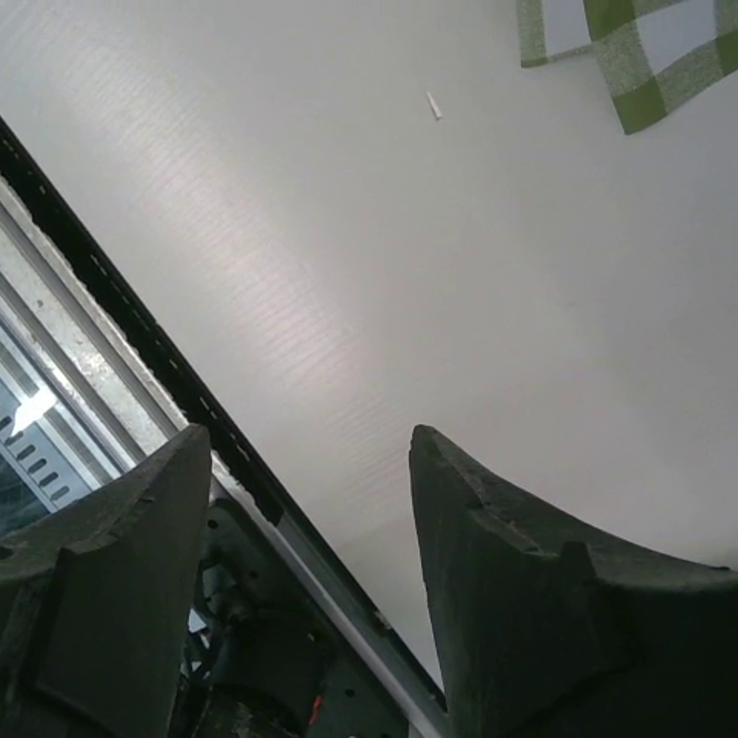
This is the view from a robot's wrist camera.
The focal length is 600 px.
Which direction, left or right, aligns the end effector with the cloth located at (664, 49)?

right

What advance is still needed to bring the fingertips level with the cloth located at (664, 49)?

approximately 166 millimeters

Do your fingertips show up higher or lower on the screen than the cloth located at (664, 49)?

lower

